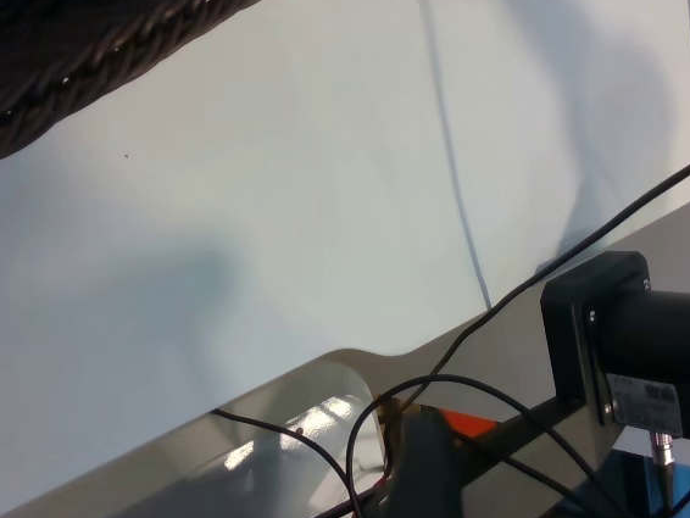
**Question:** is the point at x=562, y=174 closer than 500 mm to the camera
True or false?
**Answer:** true

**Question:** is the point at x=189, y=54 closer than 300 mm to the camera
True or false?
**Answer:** true

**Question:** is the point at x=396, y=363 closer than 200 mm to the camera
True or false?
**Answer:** false

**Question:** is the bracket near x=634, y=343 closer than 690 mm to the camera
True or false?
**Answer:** true

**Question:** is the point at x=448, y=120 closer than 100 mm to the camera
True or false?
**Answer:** false

